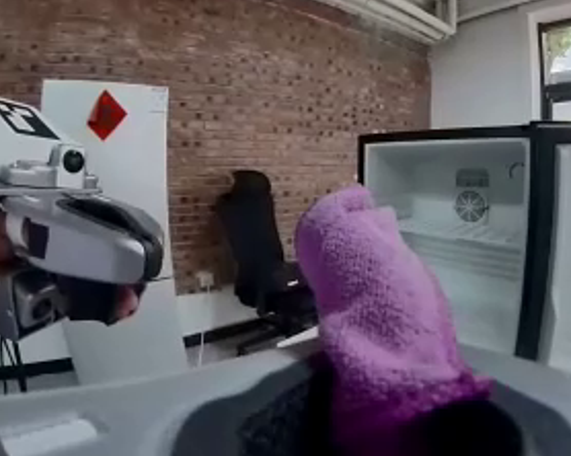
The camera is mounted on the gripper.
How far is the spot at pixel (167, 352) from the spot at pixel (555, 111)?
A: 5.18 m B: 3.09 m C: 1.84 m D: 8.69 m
B
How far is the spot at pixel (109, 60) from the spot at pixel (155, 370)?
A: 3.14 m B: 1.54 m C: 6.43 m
B
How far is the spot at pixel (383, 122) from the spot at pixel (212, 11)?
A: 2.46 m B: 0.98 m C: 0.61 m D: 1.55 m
D
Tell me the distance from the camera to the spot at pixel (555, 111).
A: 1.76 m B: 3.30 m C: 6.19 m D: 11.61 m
A
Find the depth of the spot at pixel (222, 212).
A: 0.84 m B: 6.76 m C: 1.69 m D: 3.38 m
C
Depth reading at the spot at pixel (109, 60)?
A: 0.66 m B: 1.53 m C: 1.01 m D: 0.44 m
B
